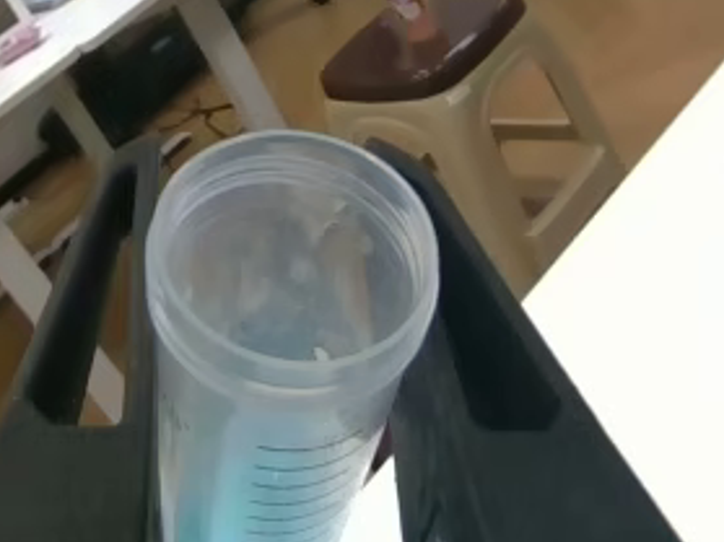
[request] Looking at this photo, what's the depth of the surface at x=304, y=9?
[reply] 3131 mm.
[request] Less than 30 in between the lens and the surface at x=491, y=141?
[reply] No.
